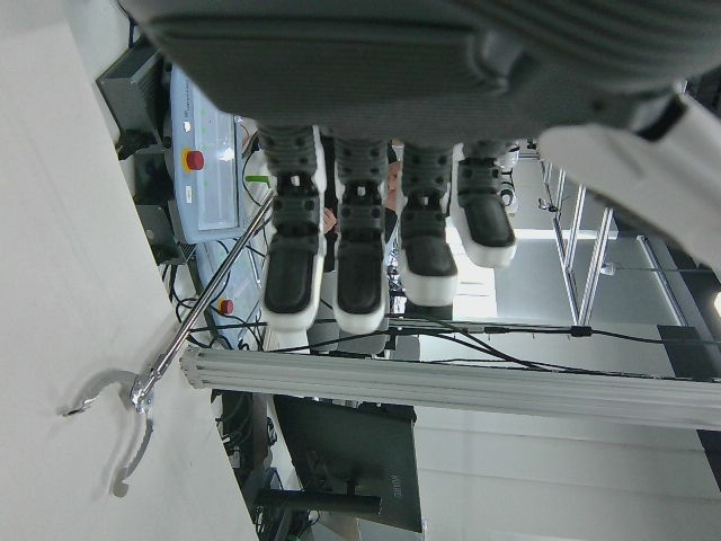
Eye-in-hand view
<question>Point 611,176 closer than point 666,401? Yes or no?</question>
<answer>Yes</answer>
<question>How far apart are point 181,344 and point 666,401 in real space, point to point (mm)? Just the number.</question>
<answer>673</answer>
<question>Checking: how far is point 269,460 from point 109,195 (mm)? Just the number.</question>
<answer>896</answer>
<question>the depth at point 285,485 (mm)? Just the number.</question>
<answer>1462</answer>
